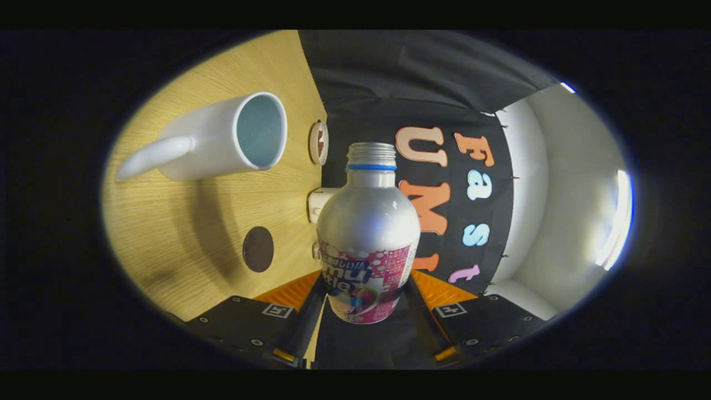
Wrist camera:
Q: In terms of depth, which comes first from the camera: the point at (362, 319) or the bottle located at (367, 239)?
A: bottle located at (367, 239)
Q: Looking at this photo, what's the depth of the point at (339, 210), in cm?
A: 9.8
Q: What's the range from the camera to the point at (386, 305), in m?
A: 0.114
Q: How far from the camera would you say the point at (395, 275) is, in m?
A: 0.102
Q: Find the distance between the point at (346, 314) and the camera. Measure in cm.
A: 11.6
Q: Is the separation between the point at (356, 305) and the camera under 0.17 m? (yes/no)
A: Yes.
